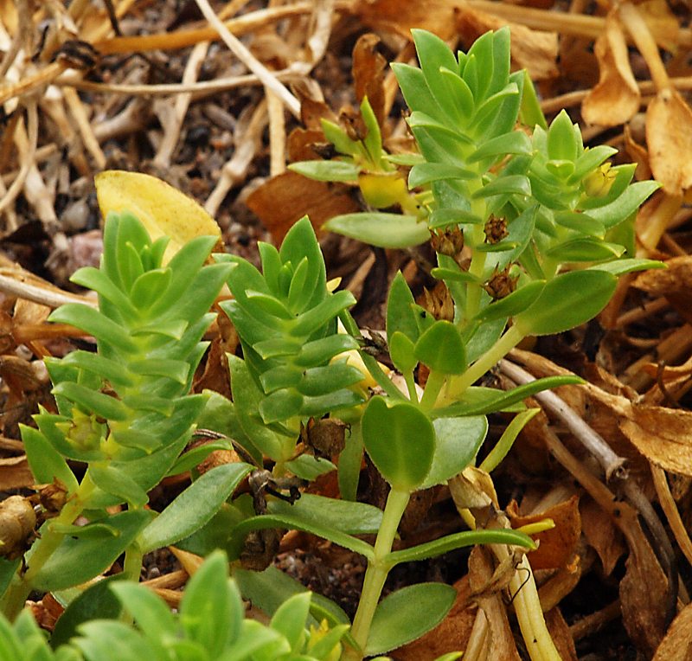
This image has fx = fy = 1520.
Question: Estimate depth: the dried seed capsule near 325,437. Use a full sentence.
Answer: The depth at the dried seed capsule near 325,437 is 16.6cm.

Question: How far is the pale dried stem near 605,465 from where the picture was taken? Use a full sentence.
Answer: In camera coordinates, the pale dried stem near 605,465 has a depth of 18.5cm.

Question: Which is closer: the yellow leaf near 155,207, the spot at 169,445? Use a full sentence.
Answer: Comparing the yellow leaf near 155,207 and the spot at 169,445, the smaller distance from the camera belongs to the spot at 169,445.

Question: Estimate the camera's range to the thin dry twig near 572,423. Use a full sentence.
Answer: The z-distance from the camera to the thin dry twig near 572,423 is 18.8cm.

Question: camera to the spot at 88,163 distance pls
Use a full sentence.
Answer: From where the picture was taken, the spot at 88,163 is about 25.1cm away.

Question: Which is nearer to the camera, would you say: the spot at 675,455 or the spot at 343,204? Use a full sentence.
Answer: From the camera's viewpoint, the closer of the spot at 675,455 and the spot at 343,204 is the spot at 675,455.

